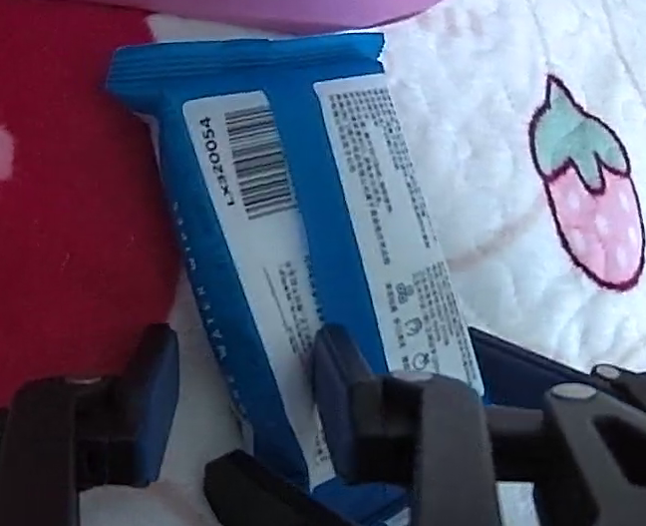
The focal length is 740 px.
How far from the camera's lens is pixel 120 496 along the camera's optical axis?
5.59 inches

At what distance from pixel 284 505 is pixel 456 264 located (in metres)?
0.100

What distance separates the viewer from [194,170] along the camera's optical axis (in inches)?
6.00

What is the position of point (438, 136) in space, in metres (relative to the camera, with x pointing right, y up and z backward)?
(0.035, 0.038, -0.223)

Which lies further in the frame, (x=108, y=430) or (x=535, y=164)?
(x=535, y=164)

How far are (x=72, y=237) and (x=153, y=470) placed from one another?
64 mm

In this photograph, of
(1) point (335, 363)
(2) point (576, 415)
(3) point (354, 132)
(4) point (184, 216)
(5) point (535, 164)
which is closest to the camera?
(2) point (576, 415)

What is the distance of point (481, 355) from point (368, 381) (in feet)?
0.295

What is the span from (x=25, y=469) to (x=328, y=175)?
0.109 m

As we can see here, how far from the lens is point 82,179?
152 millimetres

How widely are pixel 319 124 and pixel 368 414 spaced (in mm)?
84

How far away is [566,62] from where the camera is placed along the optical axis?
0.903 feet

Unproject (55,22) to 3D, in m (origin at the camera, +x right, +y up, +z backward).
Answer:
(-0.061, 0.054, -0.156)

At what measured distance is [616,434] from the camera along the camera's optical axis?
0.091 metres

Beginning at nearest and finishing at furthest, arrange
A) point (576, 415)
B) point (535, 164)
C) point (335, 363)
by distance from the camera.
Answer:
point (576, 415) < point (335, 363) < point (535, 164)

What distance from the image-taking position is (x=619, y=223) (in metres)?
0.268

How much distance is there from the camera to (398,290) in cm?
17.7

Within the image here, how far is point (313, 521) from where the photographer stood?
133 mm

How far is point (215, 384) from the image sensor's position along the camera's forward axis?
0.528 ft

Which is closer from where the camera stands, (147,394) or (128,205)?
(147,394)

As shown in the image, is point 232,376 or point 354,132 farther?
point 354,132

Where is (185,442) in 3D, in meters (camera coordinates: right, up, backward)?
(-0.028, -0.039, -0.154)

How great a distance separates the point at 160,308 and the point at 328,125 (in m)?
0.058
